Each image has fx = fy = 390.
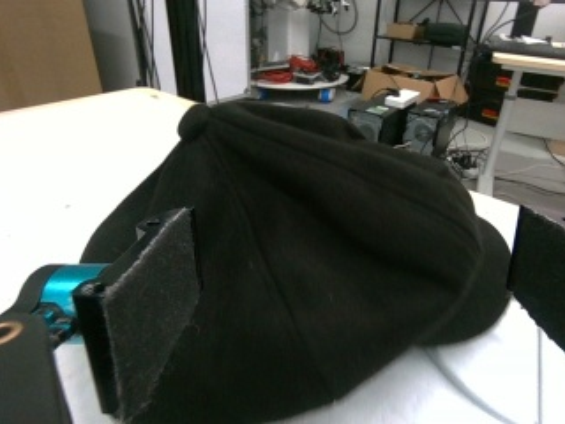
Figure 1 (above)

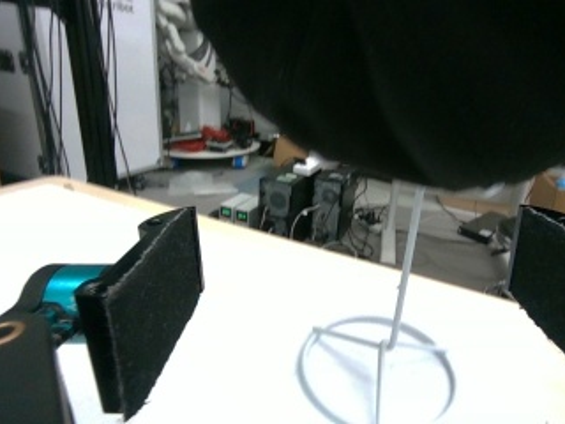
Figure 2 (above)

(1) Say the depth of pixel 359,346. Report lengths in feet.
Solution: 1.2 feet
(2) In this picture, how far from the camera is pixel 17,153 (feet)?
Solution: 7.1 feet
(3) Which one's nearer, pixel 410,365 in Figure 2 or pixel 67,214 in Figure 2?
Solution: Pixel 410,365 in Figure 2
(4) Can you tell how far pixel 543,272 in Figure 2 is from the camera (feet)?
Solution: 0.3 feet
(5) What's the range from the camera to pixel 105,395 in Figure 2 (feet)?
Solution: 0.2 feet
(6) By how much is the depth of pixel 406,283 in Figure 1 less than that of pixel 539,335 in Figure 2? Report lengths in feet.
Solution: 0.7 feet
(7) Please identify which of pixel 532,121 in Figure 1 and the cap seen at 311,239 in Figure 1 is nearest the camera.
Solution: The cap seen at 311,239 in Figure 1
